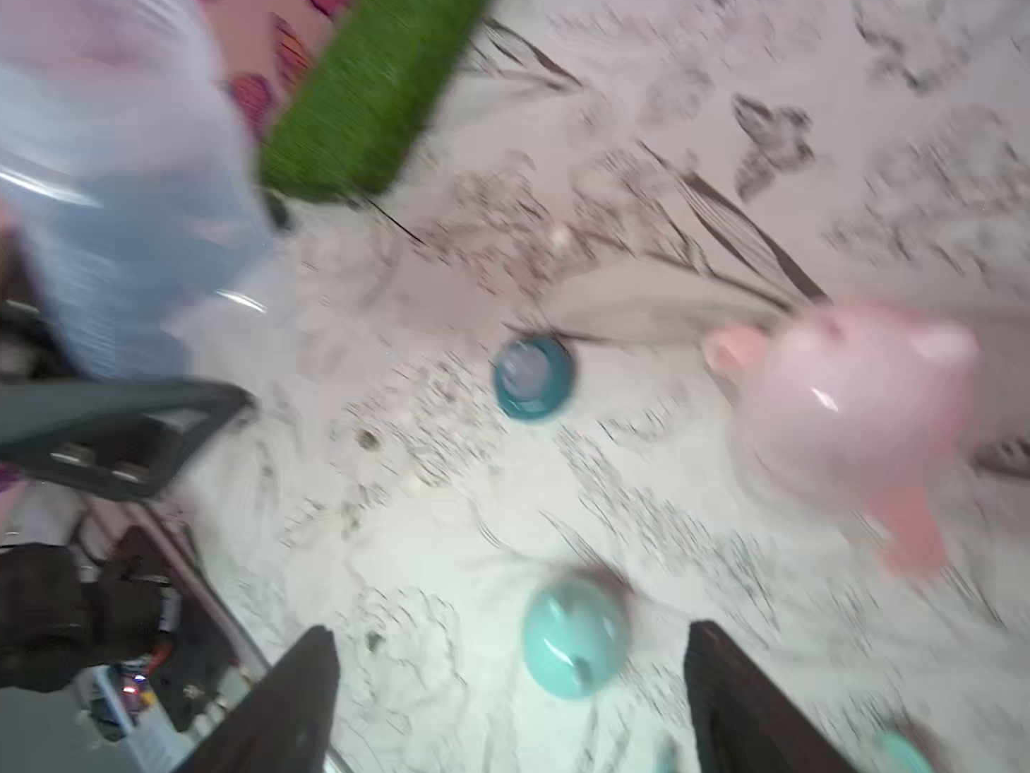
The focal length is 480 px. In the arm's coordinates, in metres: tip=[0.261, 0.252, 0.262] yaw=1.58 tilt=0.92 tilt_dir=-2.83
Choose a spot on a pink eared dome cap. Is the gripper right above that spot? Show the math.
Pink eared dome cap: pixel (849, 415)
Where the gripper would land: (650, 616)
Offset right in the image ≈ 0.087 m
Offset up in the image ≈ 0.061 m
Image right, in the arm's axes = (cos(yaw), sin(yaw)) = (cos(1.58), sin(1.58)) = (-0.009, 1.000)
Image up, in the arm's axes = (-sin(yaw), cos(yaw)) = (-1.000, -0.009)
Move = offset right × image right + offset up × image up = 0.087 × (-0.009, 1.000) + 0.061 × (-1.000, -0.009) = (-0.062, 0.086) m
New position = tip + move = (0.261, 0.252) + (-0.062, 0.086) = (0.199, 0.338) m
Length of the move = √((-0.062)² + 0.086²) = 0.106 m
Lined up (within 0.02 m)? 0.106 ≥ 0.02, so no
